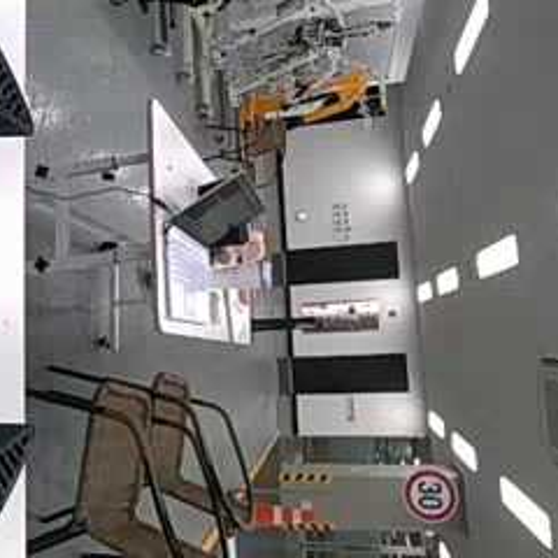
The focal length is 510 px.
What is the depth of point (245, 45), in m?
5.18
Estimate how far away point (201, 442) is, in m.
1.74
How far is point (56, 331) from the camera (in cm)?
206.2
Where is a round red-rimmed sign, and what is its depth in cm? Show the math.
Position in the image: (431, 496)
Edge pixels: (405, 495), (459, 495)
Apparent size = 459 - 405 = 54 px
Physical size ≈ 45.2 cm
Depth = focal length · physical size / apparent size = 510 · 45.2 / 54 = 426.9 cm
